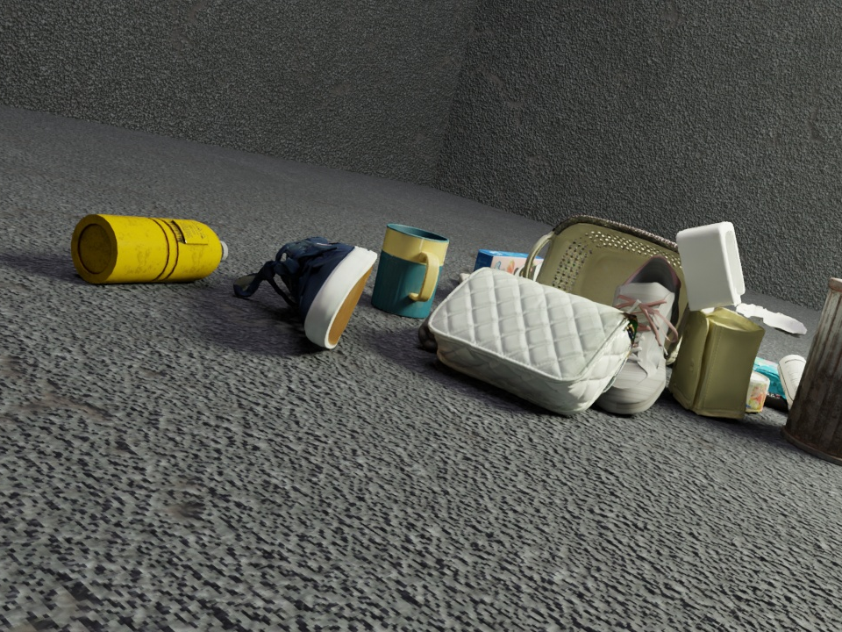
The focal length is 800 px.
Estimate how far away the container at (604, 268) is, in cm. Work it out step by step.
Endpoints: (528, 253), (689, 311)
True size: about 24.0 cm
Size in pixels = sqrt((689 - 528)^2 + (311 - 253)^2) = 171 px
Distance from the camera = focal length * true size / size in pixels = 800 * 24.0 / 171 = 112.3 cm
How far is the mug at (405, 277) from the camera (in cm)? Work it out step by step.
Endpoints: (419, 229), (398, 315)
True size: about 11.5 cm
Size in pixels = sqrt((419 - 398)^2 + (315 - 229)^2) = 89 px
Distance from the camera = focal length * true size / size in pixels = 800 * 11.5 / 89 = 103.4 cm
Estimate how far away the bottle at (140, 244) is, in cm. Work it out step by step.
Endpoints: (70, 248), (226, 248)
True size: about 16.9 cm
Size in pixels = 226 - 70 = 156 px
Distance from the camera = focal length * true size / size in pixels = 800 * 16.9 / 156 = 86.7 cm
